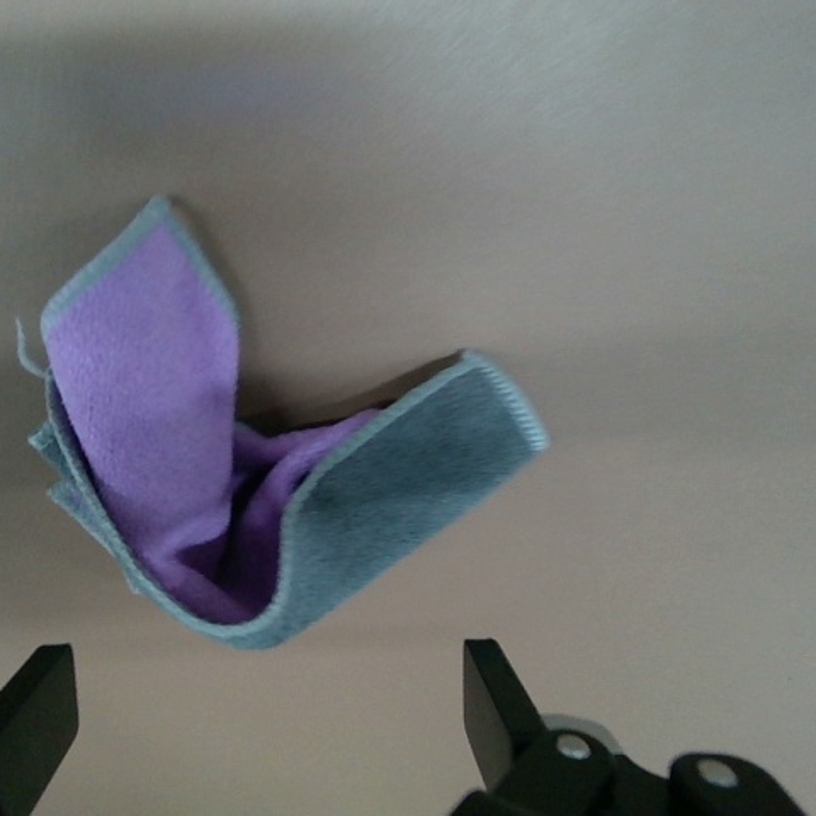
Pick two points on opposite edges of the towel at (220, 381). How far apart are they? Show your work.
Real size ≈ 15.2 cm
Endpoints: (98, 256), (395, 560)
Size in pixels = √((395 − 98)² + (560 − 256)²) = 425 px
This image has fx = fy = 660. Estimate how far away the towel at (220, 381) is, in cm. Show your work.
Distance from the camera = focal length × real size / size in pixels = 660 × 15.2 / 425 = 23.6 cm
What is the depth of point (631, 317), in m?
0.23
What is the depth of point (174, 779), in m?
0.35
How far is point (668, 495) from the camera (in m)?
0.26
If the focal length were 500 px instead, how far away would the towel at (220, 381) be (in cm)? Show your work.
Distance from the camera = focal length × real size / size in pixels = 500 × 15.2 / 425 = 17.9 cm
